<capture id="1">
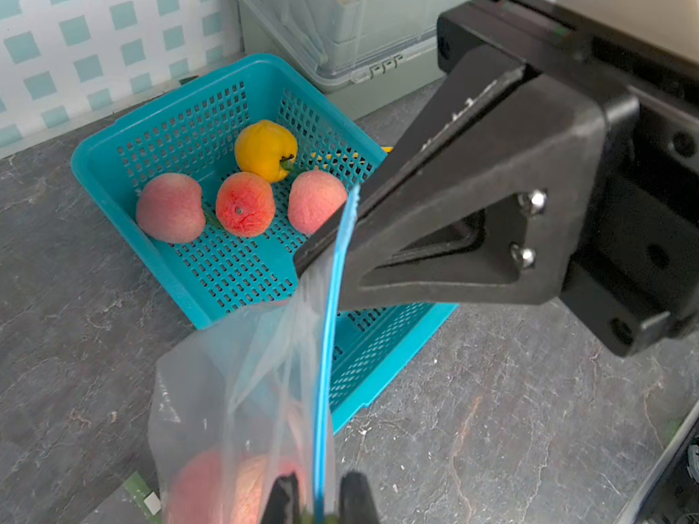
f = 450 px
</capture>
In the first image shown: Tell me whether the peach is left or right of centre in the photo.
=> left
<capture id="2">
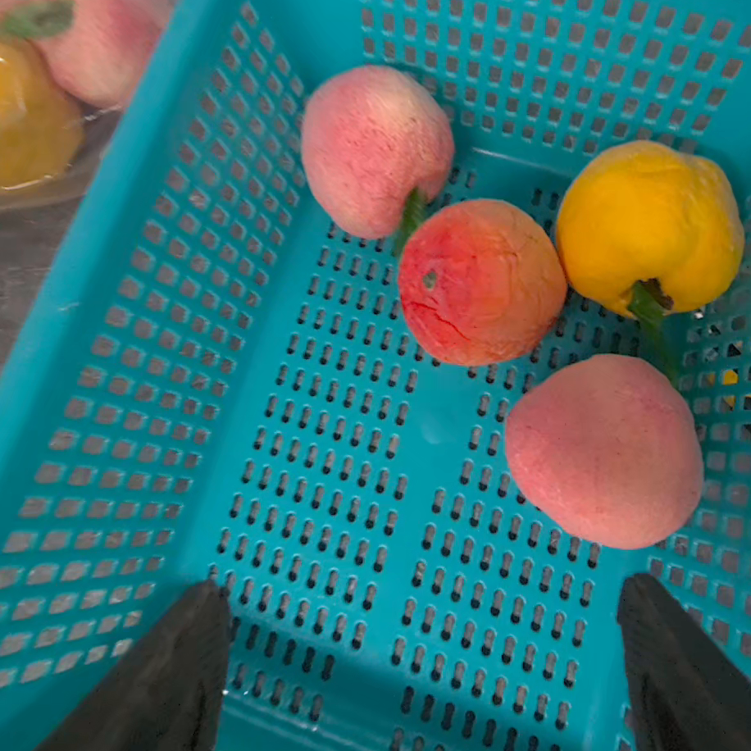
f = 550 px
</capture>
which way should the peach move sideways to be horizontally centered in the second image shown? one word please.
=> left
